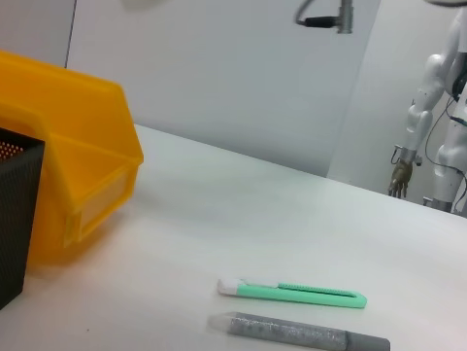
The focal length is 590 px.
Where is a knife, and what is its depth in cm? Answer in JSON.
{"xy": [291, 294], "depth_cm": 46.9}
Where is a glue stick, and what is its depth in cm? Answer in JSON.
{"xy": [297, 333], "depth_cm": 41.8}
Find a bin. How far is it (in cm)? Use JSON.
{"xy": [22, 149], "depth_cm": 37.7}
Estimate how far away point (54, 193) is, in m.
0.40
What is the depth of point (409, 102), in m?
2.56
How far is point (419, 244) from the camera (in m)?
0.65
